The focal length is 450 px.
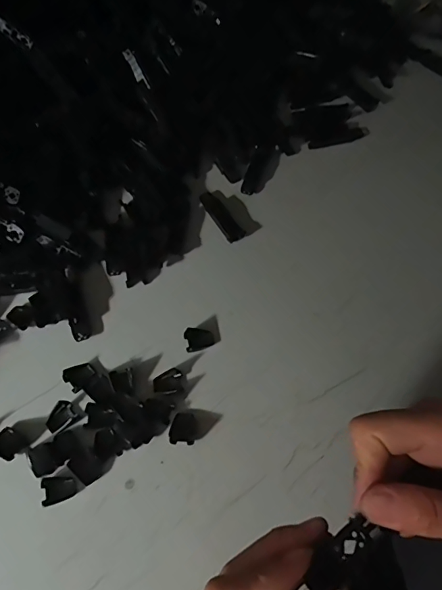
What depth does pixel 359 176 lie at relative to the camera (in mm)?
479

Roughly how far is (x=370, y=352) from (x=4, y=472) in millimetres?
299

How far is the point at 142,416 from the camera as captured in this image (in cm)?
34.2

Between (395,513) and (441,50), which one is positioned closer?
(395,513)

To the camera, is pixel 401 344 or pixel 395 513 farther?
pixel 401 344

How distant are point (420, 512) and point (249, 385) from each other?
0.185 meters

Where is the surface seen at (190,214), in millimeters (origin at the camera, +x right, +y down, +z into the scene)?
(-30, -79, 441)

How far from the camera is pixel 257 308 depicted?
0.393 meters

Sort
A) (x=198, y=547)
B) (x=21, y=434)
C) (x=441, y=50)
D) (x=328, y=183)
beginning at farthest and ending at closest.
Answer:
(x=441, y=50)
(x=328, y=183)
(x=21, y=434)
(x=198, y=547)

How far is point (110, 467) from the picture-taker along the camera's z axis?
329 millimetres

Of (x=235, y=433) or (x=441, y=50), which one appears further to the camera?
(x=441, y=50)

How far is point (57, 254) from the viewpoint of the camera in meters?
0.410

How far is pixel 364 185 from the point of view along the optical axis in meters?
0.471

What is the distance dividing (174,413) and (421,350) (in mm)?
214

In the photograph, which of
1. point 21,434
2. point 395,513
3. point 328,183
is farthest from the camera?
point 328,183

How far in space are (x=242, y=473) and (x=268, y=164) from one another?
308 millimetres

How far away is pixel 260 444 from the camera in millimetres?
340

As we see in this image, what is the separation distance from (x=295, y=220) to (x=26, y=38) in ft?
1.023

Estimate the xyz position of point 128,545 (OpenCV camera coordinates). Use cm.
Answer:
(-6.4, 17.3, 30.8)

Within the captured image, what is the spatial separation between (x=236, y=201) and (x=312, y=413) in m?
0.221

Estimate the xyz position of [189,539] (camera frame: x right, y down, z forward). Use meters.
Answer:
(-0.022, 0.170, 0.310)

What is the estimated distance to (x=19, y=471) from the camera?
32.5cm

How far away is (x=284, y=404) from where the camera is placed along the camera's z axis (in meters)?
0.355
